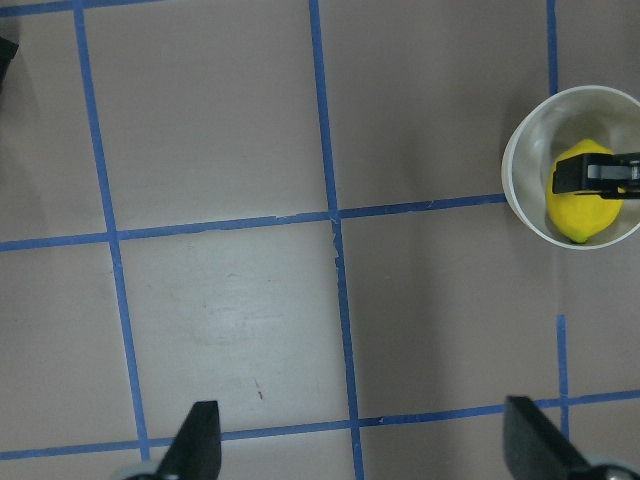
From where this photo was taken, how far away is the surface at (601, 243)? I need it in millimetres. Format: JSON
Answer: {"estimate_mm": 438}
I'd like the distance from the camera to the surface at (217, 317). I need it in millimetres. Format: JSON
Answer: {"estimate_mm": 509}
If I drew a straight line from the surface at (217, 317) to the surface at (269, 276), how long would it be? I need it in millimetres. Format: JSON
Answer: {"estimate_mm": 73}
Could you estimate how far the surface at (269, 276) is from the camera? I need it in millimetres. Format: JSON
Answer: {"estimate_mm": 504}
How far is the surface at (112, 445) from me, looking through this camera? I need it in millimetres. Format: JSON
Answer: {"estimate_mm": 525}
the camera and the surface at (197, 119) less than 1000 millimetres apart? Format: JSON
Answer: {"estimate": true}
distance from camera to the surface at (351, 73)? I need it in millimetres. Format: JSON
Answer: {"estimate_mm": 480}
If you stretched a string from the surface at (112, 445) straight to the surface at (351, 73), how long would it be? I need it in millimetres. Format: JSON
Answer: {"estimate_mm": 488}
